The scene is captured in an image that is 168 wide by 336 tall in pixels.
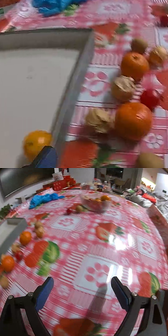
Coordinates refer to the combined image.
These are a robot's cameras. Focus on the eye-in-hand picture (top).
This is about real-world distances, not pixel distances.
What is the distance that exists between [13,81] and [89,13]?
0.749 ft

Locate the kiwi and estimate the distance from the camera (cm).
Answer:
(149,166), 13.0 cm

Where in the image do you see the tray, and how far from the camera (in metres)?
(74, 78), 0.194 metres

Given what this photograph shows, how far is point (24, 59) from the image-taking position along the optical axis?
29.3cm

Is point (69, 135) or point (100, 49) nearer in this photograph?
point (69, 135)

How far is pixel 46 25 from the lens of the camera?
378mm

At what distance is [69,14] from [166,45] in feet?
0.779

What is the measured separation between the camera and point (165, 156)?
0.498 ft

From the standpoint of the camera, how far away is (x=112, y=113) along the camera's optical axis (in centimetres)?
19.9

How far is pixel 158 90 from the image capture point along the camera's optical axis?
0.683ft

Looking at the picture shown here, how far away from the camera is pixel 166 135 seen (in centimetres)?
16.6

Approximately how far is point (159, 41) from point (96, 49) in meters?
0.109

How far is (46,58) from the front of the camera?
282 millimetres

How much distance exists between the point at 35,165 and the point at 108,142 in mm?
103

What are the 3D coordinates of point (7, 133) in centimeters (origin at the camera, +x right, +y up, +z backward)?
(-9.7, -5.8, -19.9)

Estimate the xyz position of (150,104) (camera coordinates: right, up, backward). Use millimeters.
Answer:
(73, -23, -184)

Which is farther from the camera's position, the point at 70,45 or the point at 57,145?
the point at 70,45

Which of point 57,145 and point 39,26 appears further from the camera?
point 39,26

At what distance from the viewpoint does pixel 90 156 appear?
0.553 feet
